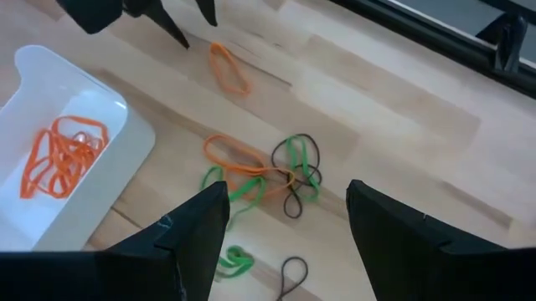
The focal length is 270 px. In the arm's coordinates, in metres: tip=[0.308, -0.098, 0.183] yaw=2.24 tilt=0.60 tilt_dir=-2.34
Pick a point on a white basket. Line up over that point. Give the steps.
White basket: pixel (92, 101)
Spot straight below the gripper: (293, 208)
Offset right in the image ≈ -0.242 m
Offset up in the image ≈ 0.128 m
Image right, in the arm's axes = (cos(yaw), sin(yaw)) = (cos(2.24), sin(2.24)) = (-0.620, 0.784)
Image up, in the arm's axes = (-sin(yaw), cos(yaw)) = (-0.784, -0.620)
Move = offset right × image right + offset up × image up = -0.242 × (-0.620, 0.784) + 0.128 × (-0.784, -0.620) = (0.050, -0.269) m
Target = tip + move = (0.308, -0.098) + (0.050, -0.269) = (0.358, -0.367) m
Length of the move = √(0.050² + (-0.269)²) = 0.274 m
Already lined up (within 0.02 m)? 0.274 ≥ 0.02, so no
